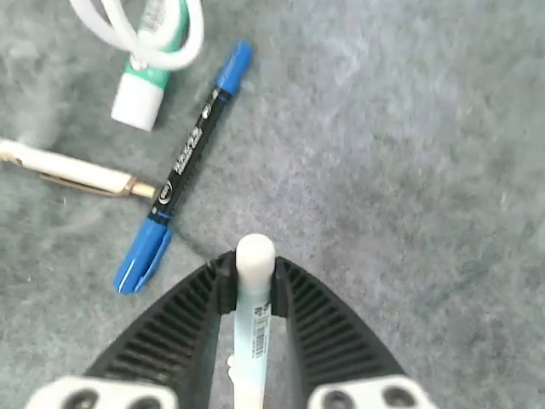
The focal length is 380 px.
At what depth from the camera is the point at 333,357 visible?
88 mm

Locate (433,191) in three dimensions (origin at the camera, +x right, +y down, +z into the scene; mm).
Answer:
(83, -7, 211)

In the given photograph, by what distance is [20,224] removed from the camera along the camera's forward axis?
205 millimetres

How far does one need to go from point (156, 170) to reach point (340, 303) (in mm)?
139

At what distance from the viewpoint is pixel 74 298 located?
0.208 m

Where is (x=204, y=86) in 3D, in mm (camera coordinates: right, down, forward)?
(-40, -63, 204)

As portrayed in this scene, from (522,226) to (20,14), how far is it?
0.291 metres

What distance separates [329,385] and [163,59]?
0.552 ft

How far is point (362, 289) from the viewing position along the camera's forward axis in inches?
8.34

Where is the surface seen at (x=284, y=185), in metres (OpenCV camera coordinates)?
(0.002, -0.011, 0.208)

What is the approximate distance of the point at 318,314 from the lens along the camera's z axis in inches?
4.03

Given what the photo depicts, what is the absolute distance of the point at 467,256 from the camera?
0.696ft

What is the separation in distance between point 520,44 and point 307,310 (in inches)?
7.84

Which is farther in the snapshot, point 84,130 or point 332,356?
point 84,130

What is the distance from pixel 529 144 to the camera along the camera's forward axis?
212 millimetres

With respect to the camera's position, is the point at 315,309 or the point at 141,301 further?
the point at 141,301

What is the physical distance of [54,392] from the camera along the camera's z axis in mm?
69

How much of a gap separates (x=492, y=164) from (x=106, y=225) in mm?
212

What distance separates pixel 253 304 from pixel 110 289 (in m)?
0.116

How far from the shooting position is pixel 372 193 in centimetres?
21.0
